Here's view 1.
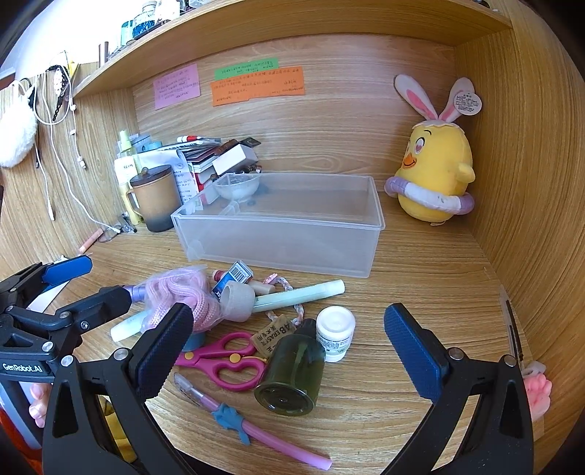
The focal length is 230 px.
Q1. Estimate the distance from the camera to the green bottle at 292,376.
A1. around 12 cm

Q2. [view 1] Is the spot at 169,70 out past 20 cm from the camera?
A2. yes

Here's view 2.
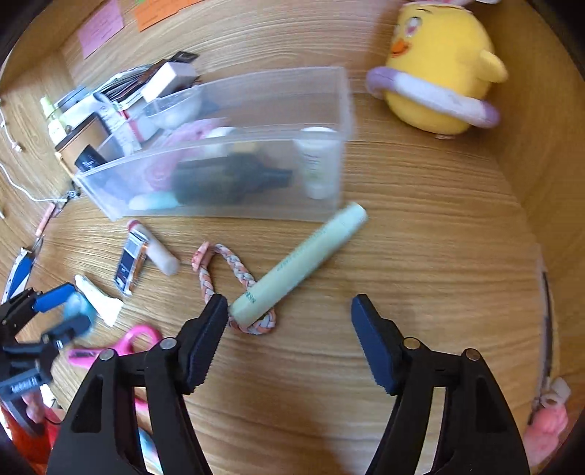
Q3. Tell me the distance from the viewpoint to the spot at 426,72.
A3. around 13 cm

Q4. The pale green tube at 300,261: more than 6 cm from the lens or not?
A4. yes

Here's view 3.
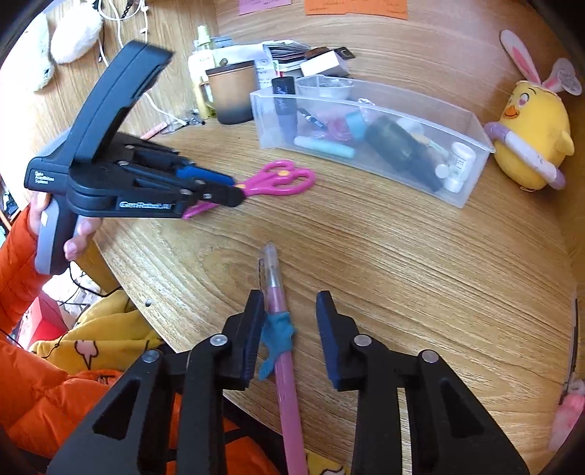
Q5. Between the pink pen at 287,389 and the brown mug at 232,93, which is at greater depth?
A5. the brown mug

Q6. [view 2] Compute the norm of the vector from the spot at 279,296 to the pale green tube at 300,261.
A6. around 2 cm

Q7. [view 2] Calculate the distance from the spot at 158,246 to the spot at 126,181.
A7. around 7 cm

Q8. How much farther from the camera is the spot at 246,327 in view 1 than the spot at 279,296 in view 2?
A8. 9 cm

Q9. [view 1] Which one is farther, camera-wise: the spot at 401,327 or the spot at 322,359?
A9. the spot at 322,359

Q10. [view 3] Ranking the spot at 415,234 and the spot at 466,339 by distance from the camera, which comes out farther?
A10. the spot at 415,234

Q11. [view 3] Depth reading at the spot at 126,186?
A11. around 10 cm

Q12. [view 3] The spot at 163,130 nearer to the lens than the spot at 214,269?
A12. no

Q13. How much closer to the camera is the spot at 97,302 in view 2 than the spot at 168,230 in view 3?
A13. 5 cm

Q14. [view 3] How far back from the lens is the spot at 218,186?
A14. around 17 cm

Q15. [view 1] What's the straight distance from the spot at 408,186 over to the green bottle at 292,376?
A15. around 29 cm

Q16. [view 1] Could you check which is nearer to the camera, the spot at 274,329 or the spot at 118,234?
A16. the spot at 274,329

